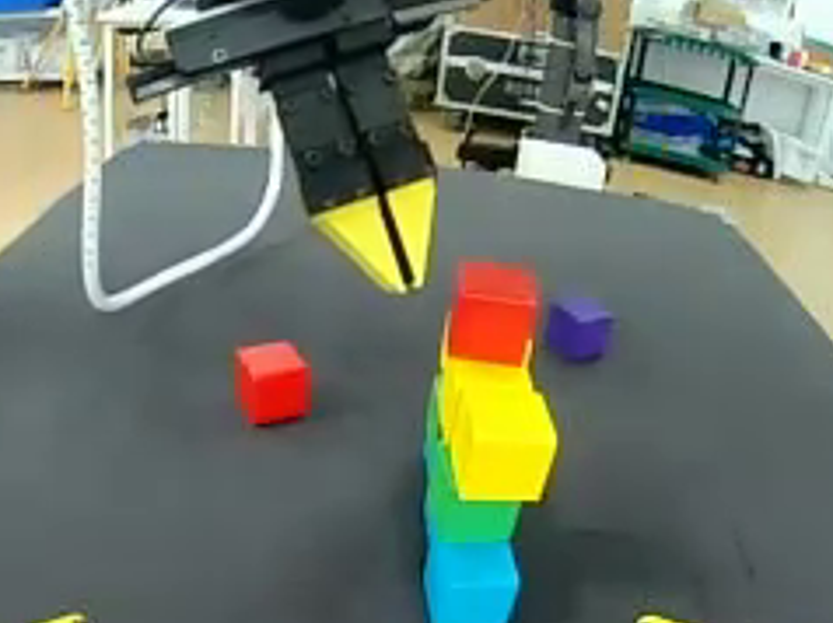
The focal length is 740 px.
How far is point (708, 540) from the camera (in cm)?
34.1
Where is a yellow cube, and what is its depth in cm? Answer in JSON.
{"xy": [502, 446], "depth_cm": 25.3}
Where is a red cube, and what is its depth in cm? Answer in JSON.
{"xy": [495, 299], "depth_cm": 27.4}
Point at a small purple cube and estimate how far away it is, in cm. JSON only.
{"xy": [582, 327], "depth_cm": 46.0}
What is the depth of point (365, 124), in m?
0.250
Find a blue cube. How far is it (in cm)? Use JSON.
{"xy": [474, 586], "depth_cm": 27.2}
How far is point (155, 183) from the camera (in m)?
0.657
